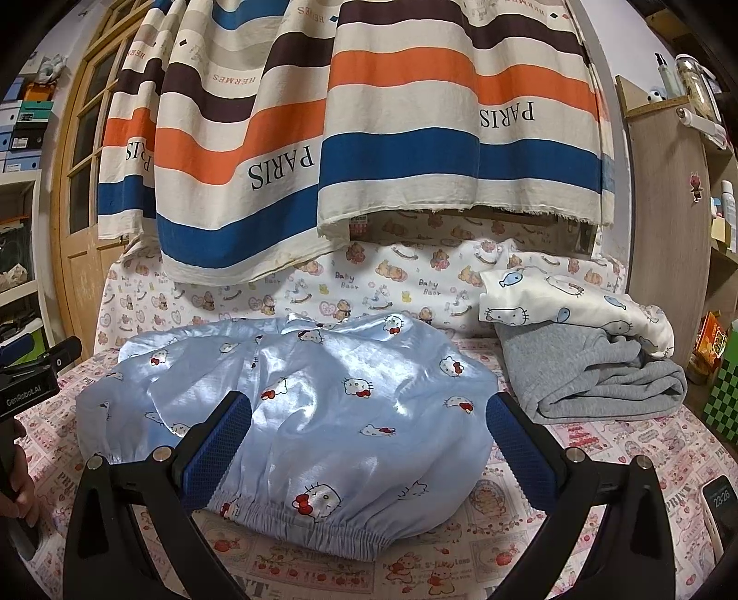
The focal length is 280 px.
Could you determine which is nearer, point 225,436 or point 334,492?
point 225,436

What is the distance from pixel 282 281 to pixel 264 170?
18.5 cm

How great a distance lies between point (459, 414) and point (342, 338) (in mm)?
159

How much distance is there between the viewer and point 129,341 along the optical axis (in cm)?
32.8

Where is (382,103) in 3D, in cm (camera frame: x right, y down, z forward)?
(1.7, -27.6, 30.4)

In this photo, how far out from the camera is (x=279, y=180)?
0.366 m

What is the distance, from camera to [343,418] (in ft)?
0.784

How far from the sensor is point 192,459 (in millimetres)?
60

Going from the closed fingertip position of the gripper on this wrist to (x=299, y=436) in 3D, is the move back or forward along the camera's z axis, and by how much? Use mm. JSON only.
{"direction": "forward", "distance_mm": 78}

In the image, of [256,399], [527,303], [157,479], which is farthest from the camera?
[527,303]

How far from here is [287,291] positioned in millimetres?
459

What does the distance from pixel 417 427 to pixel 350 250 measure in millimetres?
289

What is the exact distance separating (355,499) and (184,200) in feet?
1.385

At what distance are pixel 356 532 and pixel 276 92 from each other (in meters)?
0.470

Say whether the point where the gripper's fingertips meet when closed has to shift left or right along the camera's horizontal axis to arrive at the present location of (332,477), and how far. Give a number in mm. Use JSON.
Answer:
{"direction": "left", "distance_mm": 24}

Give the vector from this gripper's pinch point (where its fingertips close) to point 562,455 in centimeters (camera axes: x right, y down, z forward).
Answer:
(5.4, 0.5, -6.9)

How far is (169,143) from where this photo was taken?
0.295 meters

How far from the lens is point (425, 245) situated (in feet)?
1.390

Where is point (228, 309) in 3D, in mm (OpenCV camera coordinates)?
(-256, -4, 471)

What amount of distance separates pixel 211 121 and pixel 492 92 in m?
0.479

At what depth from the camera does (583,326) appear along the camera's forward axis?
0.247 m

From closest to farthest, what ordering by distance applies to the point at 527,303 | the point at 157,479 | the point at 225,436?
the point at 157,479
the point at 225,436
the point at 527,303

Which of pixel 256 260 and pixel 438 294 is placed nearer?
pixel 256 260

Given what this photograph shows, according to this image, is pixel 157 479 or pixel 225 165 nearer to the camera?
pixel 157 479

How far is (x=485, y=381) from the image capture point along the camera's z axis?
1.001 ft

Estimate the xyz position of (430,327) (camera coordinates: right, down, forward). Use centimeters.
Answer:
(8.5, 2.3, 38.9)

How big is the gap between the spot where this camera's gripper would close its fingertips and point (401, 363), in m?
0.180
